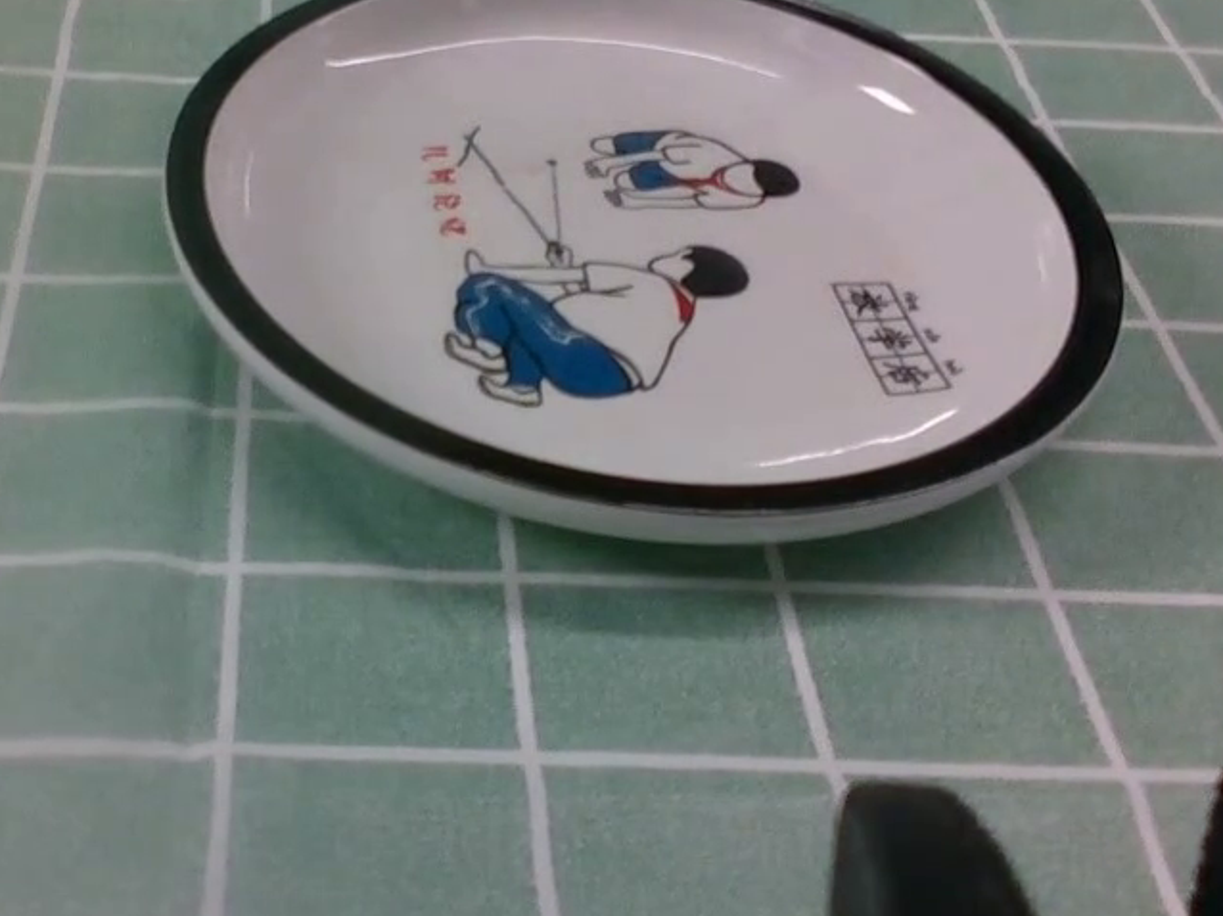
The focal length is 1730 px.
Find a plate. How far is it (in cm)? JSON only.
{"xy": [637, 244], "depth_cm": 37.4}
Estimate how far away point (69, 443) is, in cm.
32.0
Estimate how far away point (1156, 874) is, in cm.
27.2
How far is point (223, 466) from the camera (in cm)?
31.9
